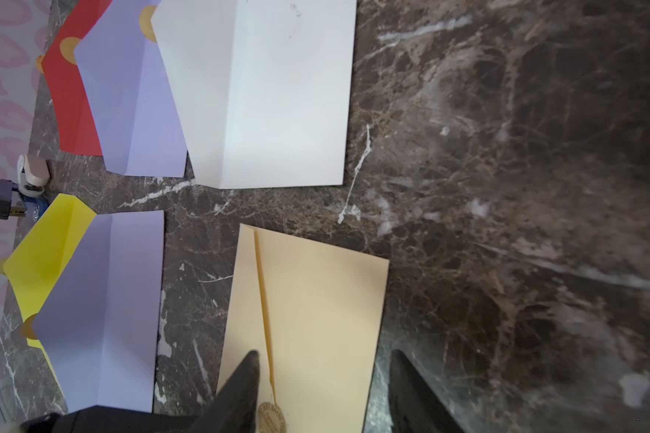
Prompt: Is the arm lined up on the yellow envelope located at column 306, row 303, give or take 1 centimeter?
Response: no

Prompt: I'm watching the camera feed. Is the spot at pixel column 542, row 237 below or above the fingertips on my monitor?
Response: In the image, the spot at pixel column 542, row 237 is above the fingertips.

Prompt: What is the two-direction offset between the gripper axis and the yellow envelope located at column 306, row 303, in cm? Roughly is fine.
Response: Shift 1 centimeter to the left and 2 centimeters down.

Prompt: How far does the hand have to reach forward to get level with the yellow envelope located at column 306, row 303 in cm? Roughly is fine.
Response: 5 centimeters more.

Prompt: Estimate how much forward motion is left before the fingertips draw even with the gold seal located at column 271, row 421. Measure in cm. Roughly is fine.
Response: 3 centimeters ahead.

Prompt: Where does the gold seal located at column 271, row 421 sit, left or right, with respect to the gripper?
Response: Left, I think.

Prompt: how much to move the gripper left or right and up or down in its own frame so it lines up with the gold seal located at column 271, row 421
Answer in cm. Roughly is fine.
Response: To center the gold seal located at column 271, row 421 on the tool axis, the gripper moves 3 centimeters left and 9 centimeters down.

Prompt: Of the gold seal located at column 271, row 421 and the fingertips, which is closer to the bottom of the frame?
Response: The gold seal located at column 271, row 421 is closer to the bottom edge than the fingertips.

